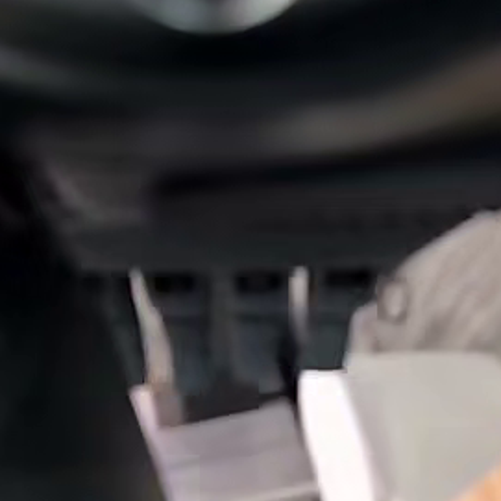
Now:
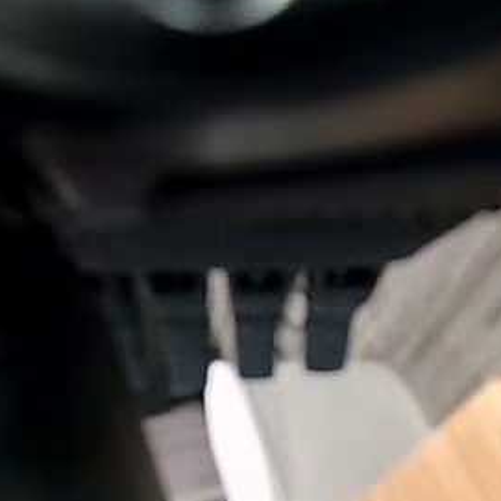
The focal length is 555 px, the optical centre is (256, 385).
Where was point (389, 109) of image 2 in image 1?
on the gripper
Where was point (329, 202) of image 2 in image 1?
on the gripper
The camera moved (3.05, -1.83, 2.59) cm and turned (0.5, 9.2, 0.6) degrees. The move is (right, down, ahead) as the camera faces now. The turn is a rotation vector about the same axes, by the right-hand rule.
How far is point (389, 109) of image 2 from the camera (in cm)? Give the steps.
Match in image 1: it moves with the camera, so can't triangulate
Estimated depth ≈ 5.6 cm
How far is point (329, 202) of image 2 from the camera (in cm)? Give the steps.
Match in image 1: it moves with the camera, so can't triangulate
Estimated depth ≈ 6.9 cm
